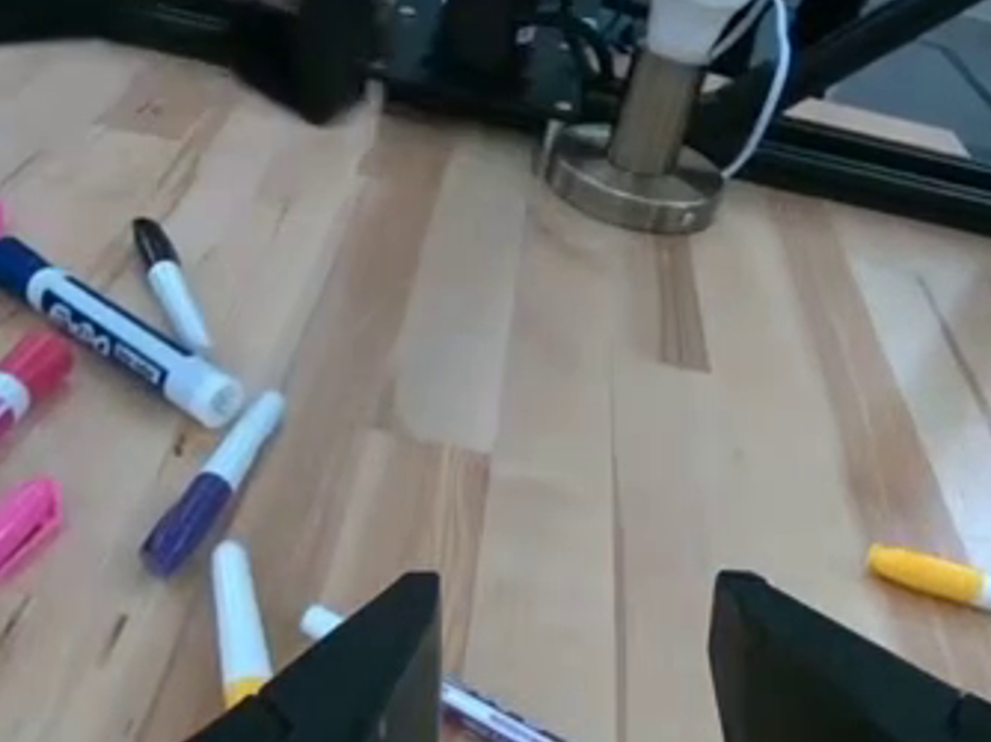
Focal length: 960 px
To keep clear of the blue marker at pixel (209, 396), should the operator jog the gripper to the right or left, as seen in the camera image?
a: right
b: left
a: right
After a quarter turn clockwise of the image, which of the purple marker at pixel (182, 529) or the blue marker at pixel (209, 396) lies closer to the left edge?
a: the blue marker
b: the purple marker
b: the purple marker
Which half of a mirrored copy of this photo contains the blue marker at pixel (209, 396), right or left?
a: left
b: right
b: right
